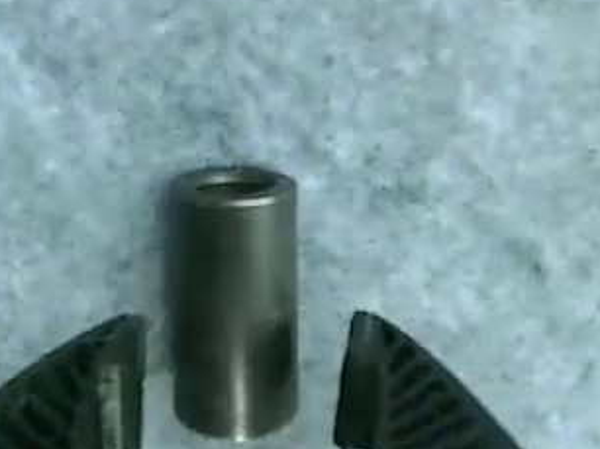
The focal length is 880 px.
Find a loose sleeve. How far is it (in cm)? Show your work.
Location: (234, 304)
Endpoints: (229, 167), (229, 438)
Apparent size = 438 − 167 = 271 px
Physical size ≈ 3.5 cm
Distance from the camera = focal length × physical size ÷ apparent size = 880 × 3.5 ÷ 271 = 11.4 cm
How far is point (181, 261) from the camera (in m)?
0.11
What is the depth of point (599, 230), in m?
0.13
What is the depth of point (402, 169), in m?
0.13
